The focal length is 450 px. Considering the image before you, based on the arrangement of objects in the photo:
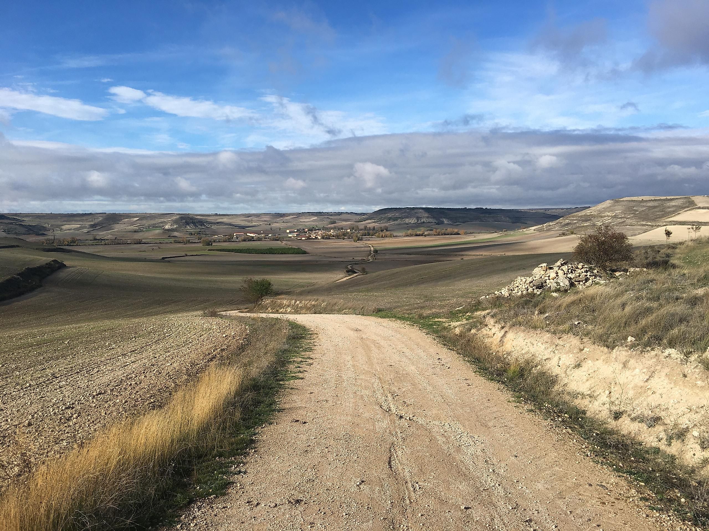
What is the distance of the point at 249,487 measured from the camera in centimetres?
676

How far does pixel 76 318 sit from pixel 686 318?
44.8 meters

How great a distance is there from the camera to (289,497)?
6.43 m

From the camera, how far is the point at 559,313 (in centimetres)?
1479

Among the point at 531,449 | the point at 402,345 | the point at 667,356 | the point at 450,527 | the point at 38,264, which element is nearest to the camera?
the point at 450,527

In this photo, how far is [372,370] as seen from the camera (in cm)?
1354

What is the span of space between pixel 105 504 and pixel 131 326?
24.4m

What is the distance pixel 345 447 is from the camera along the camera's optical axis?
8078 millimetres

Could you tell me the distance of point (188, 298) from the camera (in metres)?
53.8

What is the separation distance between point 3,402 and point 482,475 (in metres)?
13.0

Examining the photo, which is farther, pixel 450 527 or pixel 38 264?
pixel 38 264

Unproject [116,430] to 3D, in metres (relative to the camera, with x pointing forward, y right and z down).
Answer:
(8.59, -4.55, 3.17)

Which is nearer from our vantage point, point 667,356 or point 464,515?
point 464,515

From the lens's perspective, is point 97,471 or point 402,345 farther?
point 402,345

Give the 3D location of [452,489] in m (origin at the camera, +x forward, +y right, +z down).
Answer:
(6.71, 1.46, 3.35)

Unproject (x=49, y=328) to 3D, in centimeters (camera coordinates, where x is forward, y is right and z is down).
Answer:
(3102, -2108, 439)

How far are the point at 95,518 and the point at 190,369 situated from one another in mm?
9431

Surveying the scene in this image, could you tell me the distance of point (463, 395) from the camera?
1109cm

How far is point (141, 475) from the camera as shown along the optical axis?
6746 millimetres

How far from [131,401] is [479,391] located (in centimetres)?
898

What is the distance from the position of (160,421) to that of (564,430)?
797 centimetres

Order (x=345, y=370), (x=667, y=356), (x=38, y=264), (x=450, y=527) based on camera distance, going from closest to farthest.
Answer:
(x=450, y=527) < (x=667, y=356) < (x=345, y=370) < (x=38, y=264)

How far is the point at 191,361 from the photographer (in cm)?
1608
